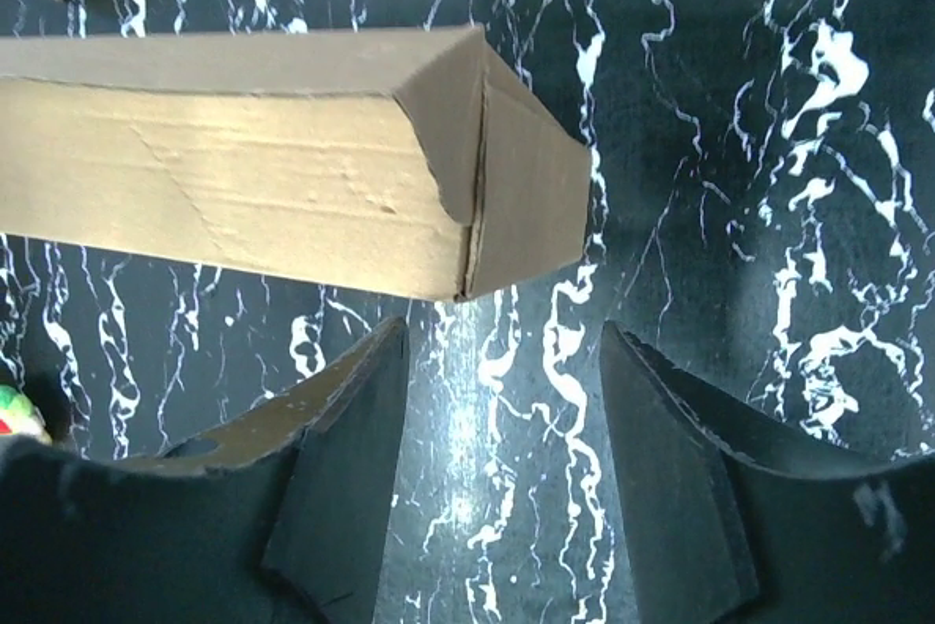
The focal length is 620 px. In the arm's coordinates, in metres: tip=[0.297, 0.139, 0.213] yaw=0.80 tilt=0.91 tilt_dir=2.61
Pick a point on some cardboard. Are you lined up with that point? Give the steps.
Cardboard: at (372, 159)
Where the gripper would land if lowered vertically: (616, 287)
Error right in the image ≈ -0.033 m
Error up in the image ≈ 0.043 m
Image right, in the arm's axes = (cos(yaw), sin(yaw)) = (cos(0.80), sin(0.80)) = (0.697, 0.717)
Image up, in the arm's axes = (-sin(yaw), cos(yaw)) = (-0.717, 0.697)
Move = error right × image right + error up × image up = -0.033 × (0.697, 0.717) + 0.043 × (-0.717, 0.697) = (-0.054, 0.006) m
Target = tip + move = (0.297, 0.139) + (-0.054, 0.006) = (0.243, 0.145) m
Distance to move = √((-0.054)² + 0.006²) = 0.054 m
Lined up (within 0.02 m)? 0.054 ≥ 0.02, so no
